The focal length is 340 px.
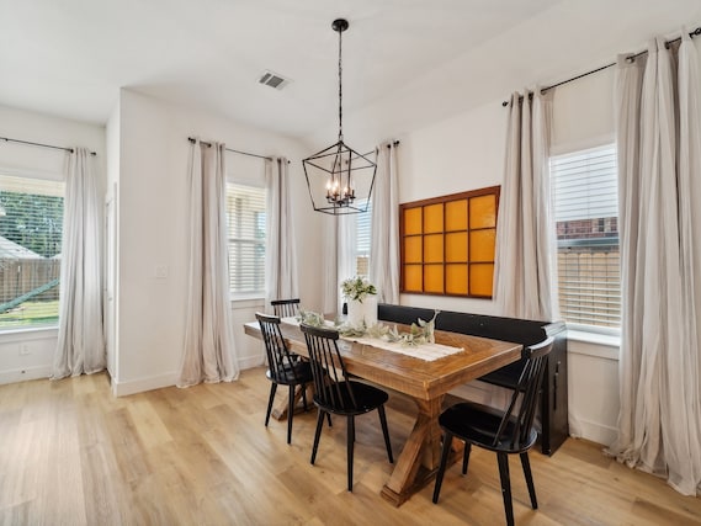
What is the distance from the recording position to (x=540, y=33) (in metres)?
2.48

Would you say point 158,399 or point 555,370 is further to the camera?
point 158,399

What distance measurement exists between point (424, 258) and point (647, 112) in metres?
2.01

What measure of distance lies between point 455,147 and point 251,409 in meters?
3.16

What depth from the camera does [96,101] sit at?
3.45m

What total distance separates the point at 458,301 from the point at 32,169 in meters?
4.86

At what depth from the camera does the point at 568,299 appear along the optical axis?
2786mm

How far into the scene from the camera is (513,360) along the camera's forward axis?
2.13 m

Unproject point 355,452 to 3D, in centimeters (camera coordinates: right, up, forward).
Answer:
(3, -132, 234)

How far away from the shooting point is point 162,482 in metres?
1.99

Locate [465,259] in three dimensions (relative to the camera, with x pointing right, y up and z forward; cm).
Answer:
(110, 4, 332)

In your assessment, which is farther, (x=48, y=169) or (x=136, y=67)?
(x=48, y=169)

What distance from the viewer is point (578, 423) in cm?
261

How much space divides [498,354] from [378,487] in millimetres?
1053

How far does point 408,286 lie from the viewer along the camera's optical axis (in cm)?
379

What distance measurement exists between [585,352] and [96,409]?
4.11 metres

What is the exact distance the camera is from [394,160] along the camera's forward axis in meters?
3.83

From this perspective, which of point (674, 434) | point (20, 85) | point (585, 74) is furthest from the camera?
point (20, 85)

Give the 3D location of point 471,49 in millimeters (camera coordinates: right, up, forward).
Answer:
(965, 1719, 2769)

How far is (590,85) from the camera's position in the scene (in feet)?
8.43

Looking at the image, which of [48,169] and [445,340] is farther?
[48,169]

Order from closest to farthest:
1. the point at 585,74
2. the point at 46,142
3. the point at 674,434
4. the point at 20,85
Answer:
the point at 674,434, the point at 585,74, the point at 20,85, the point at 46,142

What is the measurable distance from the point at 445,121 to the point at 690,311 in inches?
95.8
